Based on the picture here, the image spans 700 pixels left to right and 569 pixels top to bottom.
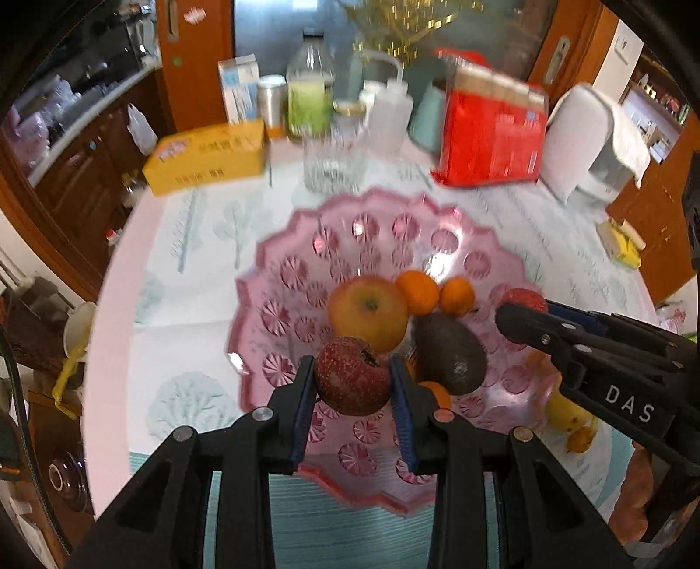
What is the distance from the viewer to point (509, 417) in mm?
177

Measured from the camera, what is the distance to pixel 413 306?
23.3 cm

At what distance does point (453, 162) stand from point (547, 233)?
222 millimetres

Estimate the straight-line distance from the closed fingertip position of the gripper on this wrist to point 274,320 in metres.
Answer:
0.092

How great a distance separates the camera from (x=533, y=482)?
0.046 meters

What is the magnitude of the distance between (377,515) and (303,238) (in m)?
0.252

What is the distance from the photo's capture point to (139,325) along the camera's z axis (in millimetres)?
223

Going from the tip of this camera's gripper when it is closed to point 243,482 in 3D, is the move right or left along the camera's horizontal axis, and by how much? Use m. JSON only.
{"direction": "left", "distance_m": 0.026}

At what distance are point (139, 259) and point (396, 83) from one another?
0.429 m

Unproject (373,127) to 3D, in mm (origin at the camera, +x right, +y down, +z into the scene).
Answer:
(39, -269, 367)

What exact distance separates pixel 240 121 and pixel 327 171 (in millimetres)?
223

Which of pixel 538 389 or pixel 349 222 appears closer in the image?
pixel 538 389

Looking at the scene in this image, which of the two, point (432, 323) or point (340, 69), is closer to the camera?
point (432, 323)

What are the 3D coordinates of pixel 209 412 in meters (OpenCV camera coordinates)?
(-0.122, 0.101, 0.198)

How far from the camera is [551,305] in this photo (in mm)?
135

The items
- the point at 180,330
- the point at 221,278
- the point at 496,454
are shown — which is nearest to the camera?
the point at 496,454

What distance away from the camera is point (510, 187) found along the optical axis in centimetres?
42.4

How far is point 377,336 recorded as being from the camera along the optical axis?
196 mm

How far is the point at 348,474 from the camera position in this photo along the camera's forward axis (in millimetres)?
145

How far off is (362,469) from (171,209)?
376mm

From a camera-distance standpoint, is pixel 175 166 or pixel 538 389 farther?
pixel 175 166

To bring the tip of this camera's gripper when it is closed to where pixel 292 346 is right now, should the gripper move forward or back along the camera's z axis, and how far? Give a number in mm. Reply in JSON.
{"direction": "forward", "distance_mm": 74}

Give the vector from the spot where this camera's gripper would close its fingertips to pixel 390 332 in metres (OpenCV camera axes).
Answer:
(0.032, -0.007, 0.070)

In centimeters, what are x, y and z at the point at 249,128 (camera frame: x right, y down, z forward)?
(-14.8, -25.1, 32.7)

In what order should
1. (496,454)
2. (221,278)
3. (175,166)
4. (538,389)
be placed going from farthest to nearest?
(175,166) → (221,278) → (538,389) → (496,454)

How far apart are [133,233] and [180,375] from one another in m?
0.222

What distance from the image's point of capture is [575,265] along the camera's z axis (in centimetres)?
35.4
